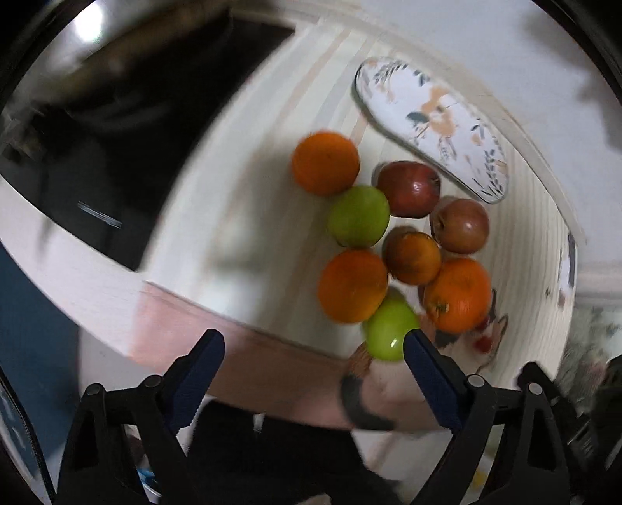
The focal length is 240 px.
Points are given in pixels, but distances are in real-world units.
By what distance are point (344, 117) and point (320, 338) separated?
0.215m

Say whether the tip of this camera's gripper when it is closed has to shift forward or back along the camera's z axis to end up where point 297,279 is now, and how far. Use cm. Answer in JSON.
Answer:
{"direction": "forward", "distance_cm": 6.5}

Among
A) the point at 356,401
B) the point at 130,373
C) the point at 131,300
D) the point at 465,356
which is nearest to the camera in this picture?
the point at 131,300

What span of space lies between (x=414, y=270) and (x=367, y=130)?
147 mm

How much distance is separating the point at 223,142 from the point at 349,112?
5.13 inches

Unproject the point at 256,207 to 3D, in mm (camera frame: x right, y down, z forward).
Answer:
(-47, -47, 191)

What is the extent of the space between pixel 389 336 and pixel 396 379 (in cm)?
7.5

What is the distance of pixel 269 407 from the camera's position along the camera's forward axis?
0.187 metres

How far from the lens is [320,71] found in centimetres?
20.5

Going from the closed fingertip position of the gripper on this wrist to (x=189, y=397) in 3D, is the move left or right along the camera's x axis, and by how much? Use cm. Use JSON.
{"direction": "left", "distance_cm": 4.4}

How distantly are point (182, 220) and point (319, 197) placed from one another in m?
0.120

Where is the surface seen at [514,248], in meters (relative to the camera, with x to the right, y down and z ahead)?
(0.291, -0.022, 0.251)

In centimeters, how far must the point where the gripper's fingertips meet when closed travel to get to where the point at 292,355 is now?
7.8

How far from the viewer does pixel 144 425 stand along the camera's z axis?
42mm

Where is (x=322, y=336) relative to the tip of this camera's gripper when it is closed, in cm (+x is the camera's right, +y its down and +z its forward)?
(0.8, 2.8, 6.7)

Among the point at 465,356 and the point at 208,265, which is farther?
the point at 465,356

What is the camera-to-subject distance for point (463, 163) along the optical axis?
226mm

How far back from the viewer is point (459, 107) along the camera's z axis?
230mm

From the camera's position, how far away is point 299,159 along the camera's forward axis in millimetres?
167

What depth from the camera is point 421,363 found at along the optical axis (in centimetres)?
8.5

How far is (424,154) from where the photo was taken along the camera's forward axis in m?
0.213

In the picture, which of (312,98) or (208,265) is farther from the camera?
(312,98)

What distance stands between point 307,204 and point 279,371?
0.482ft

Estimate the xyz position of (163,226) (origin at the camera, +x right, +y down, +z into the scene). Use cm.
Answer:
(-13.0, -3.3, 17.5)

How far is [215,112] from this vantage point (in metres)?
0.185

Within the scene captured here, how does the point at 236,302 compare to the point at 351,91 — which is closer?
the point at 236,302

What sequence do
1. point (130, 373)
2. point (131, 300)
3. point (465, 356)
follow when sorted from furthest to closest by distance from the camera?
1. point (130, 373)
2. point (465, 356)
3. point (131, 300)
